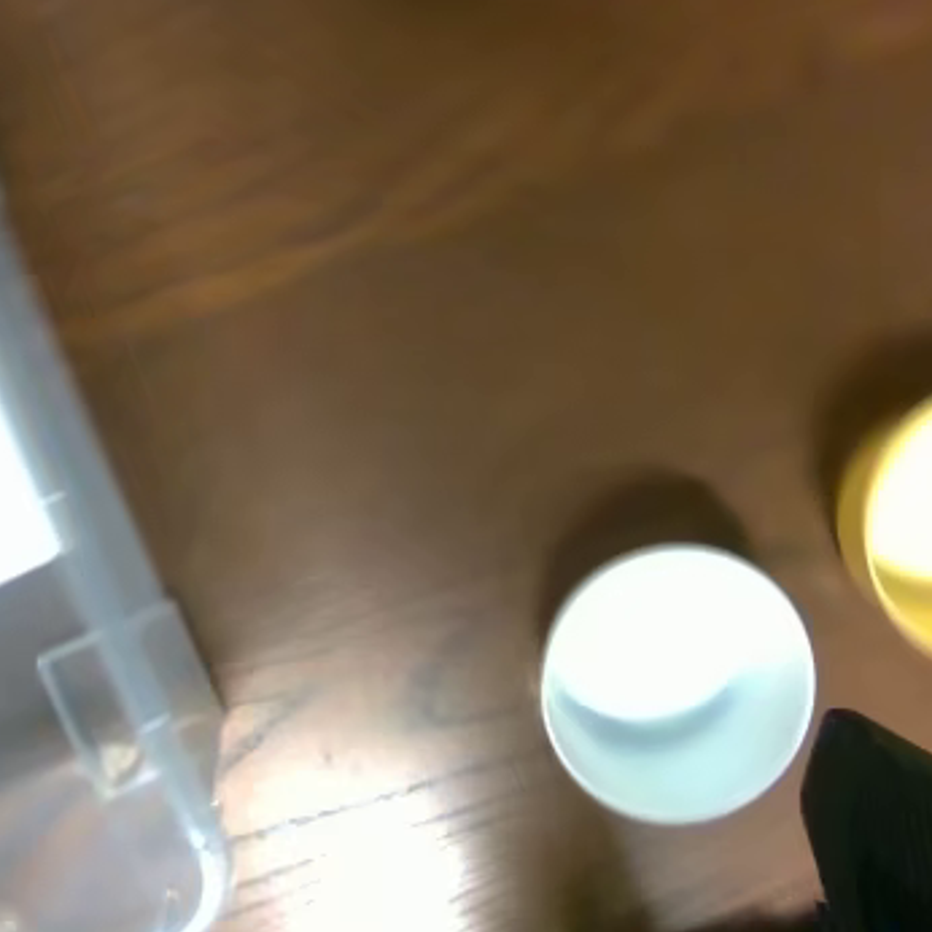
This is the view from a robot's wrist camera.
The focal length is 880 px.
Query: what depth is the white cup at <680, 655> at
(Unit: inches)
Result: 16.6
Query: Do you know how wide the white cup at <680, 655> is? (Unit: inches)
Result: 4.7
